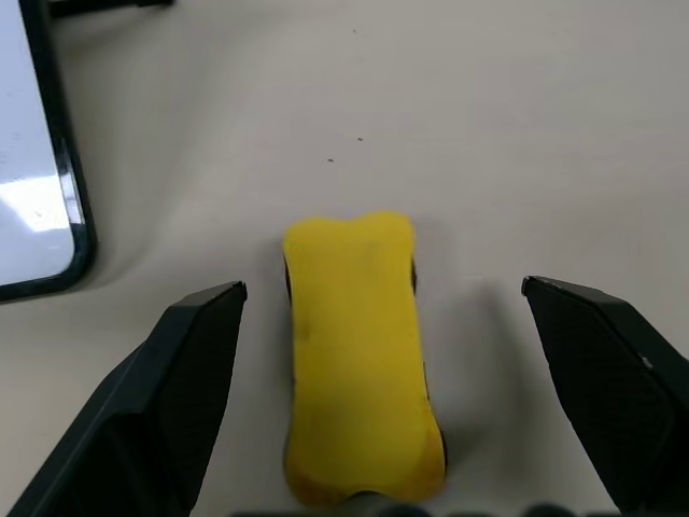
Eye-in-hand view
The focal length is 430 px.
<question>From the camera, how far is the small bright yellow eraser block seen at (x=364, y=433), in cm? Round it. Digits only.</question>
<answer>9</answer>
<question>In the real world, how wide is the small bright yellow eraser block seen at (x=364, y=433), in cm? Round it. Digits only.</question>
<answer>3</answer>
